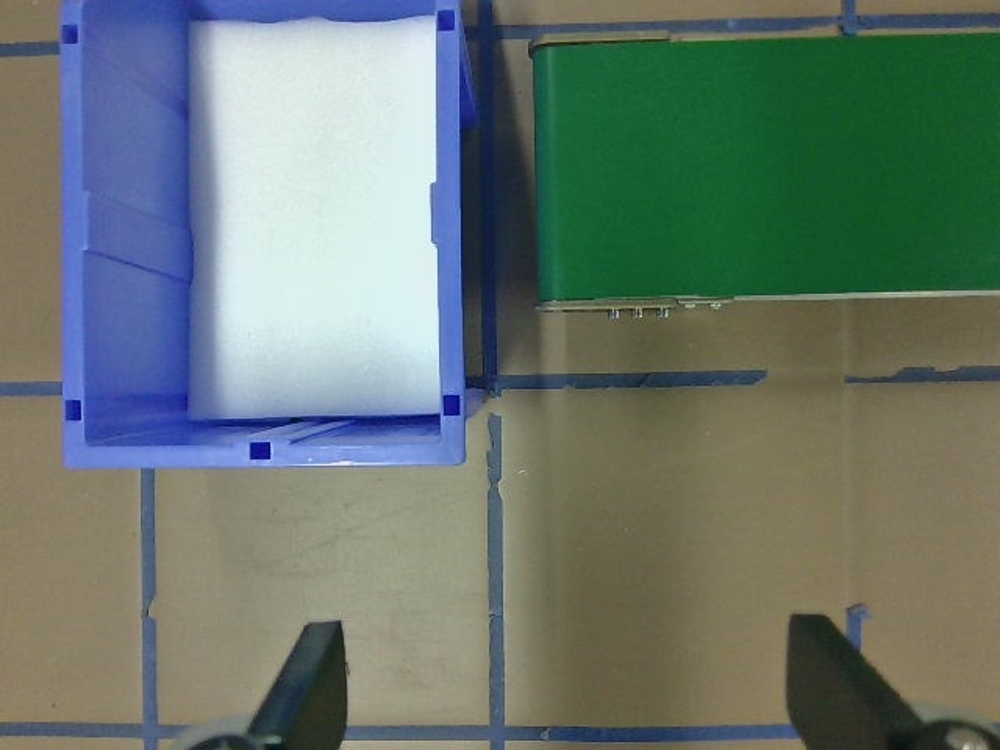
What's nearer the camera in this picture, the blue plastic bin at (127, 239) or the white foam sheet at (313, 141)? The blue plastic bin
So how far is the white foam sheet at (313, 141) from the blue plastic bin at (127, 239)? 13.1 centimetres
